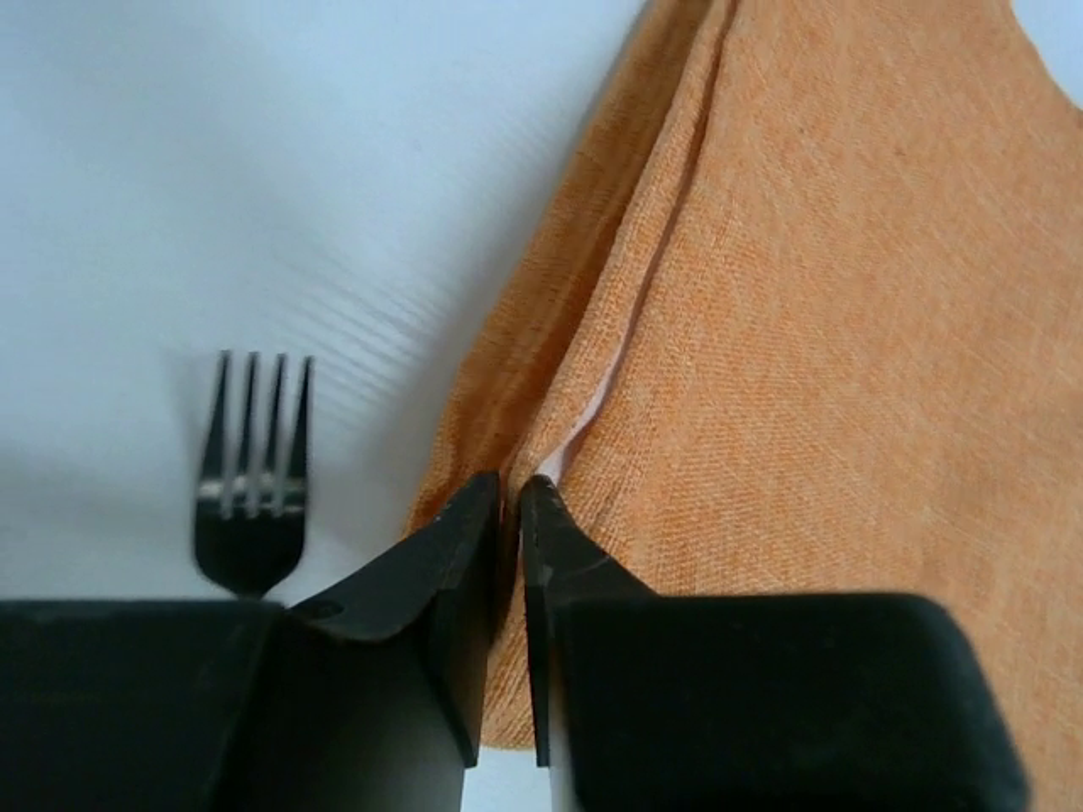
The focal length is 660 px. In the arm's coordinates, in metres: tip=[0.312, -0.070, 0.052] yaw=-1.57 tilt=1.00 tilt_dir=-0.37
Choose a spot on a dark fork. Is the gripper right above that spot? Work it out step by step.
Dark fork: pixel (249, 503)
Going straight down, the gripper lands at: (501, 483)
Error right in the picture ≈ -0.053 m
Error up in the picture ≈ -0.004 m
Picture right, in the arm's axes = (cos(yaw), sin(yaw)) = (cos(-1.57), sin(-1.57)) = (0.001, -1.000)
Picture up, in the arm's axes = (-sin(yaw), cos(yaw)) = (1.000, 0.001)
Move = error right × picture right + error up × picture up = -0.053 × (0.001, -1.000) + (-0.004) × (1.000, 0.001) = (-0.004, 0.053) m
Target = tip + move = (0.312, -0.070) + (-0.004, 0.053) = (0.308, -0.017) m
Distance to move = √((-0.004)² + 0.053²) = 0.053 m
Lined up (within 0.02 m)? 0.053 ≥ 0.02, so no
